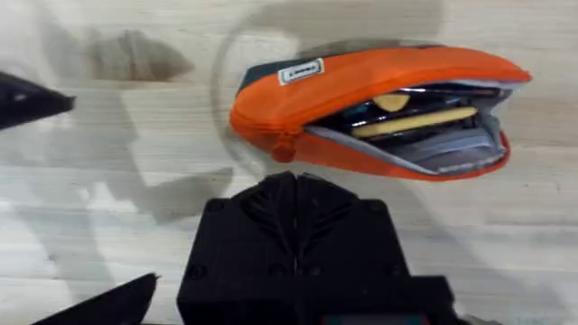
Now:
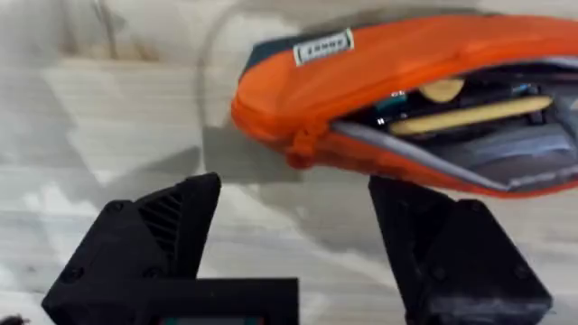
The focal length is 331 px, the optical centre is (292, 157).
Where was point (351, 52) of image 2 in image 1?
[321, 75]
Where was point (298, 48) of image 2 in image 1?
[282, 71]
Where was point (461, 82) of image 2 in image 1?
[406, 96]
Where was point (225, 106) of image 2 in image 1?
[224, 116]
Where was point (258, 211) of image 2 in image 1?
hidden
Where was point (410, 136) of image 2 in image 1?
[368, 138]
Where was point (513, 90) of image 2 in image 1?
[447, 102]
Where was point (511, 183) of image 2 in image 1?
[440, 170]
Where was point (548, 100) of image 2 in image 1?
[474, 110]
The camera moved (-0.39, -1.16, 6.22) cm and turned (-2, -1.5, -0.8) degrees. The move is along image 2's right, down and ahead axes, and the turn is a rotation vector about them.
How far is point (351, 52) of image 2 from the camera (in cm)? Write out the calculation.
Same point in image 1: (321, 75)
Lens distortion: small
With the camera's turn undone = (321, 75) rotated by (2, 1.5, 0.8) degrees = (331, 63)
Parallax in x = 331 - 351 = -20 px
Pixels from centre = 331 - 292 = 39 px
Depth = (focal length · move right - pixels from centre · move ahead) / parallax = (331 · (-0.39) - 39 · 6.22) / (-20) = (-129.09 - 242.58) / (-20) = -371.67 / (-20) = 18.6 cm
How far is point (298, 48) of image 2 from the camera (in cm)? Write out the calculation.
Same point in image 1: (282, 71)
Lens distortion: small
With the camera's turn undone = (282, 71) rotated by (2, 1.5, 0.8) degrees = (292, 59)
Parallax in y = 59 - 48 = 11 px
Pixels from centre = 59 - 157 = -98 px
Depth = (focal length · move down - pixels from centre · move ahead) / parallax = (331 · (-1.16) - (-98) · 6.22) / 11 = (-383.96 - (-609.56)) / 11 = 225.6 / 11 = 20.5 cm
